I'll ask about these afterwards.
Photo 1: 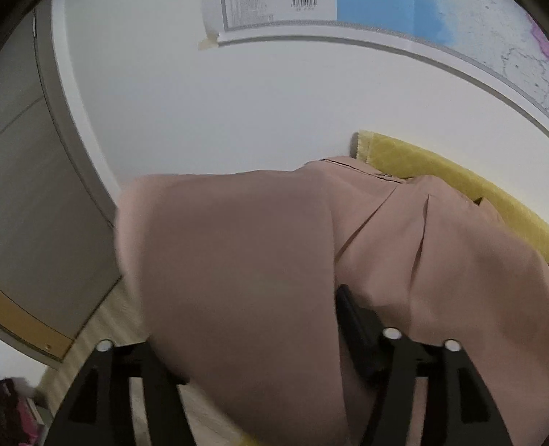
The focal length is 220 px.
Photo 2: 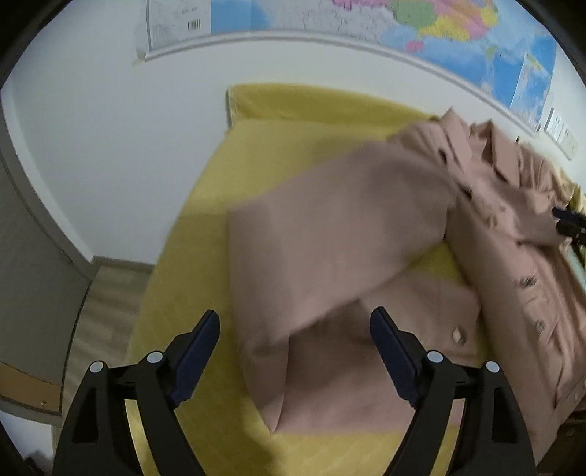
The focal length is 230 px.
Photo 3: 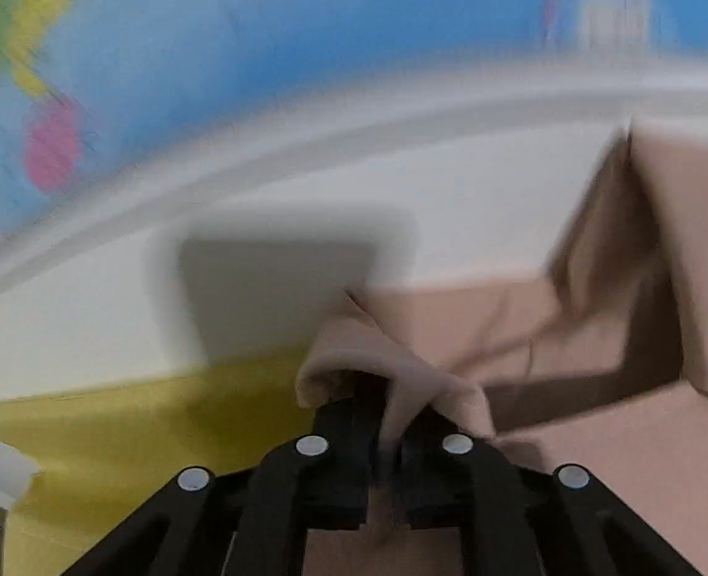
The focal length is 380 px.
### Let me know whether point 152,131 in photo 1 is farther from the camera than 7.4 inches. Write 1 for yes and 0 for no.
1

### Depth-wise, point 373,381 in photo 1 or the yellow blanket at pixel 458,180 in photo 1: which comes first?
Point 373,381 in photo 1, I think.

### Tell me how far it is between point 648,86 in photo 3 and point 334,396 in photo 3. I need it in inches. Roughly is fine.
That's roughly 6 inches.

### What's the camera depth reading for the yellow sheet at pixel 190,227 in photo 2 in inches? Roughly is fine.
8 inches or so.

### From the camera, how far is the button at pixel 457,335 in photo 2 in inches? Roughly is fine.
5 inches.

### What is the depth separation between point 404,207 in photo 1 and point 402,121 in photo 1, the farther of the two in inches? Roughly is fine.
Around 2 inches, I think.

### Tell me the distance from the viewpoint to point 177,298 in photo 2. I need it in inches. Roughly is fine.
Roughly 6 inches.

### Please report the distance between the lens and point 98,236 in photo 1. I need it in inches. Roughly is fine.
Looks like 30 inches.

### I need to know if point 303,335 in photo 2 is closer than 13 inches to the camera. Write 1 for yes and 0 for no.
1

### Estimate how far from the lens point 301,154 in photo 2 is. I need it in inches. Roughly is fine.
Somewhere near 10 inches.

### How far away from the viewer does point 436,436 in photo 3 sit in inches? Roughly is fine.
Estimated at 3 inches.

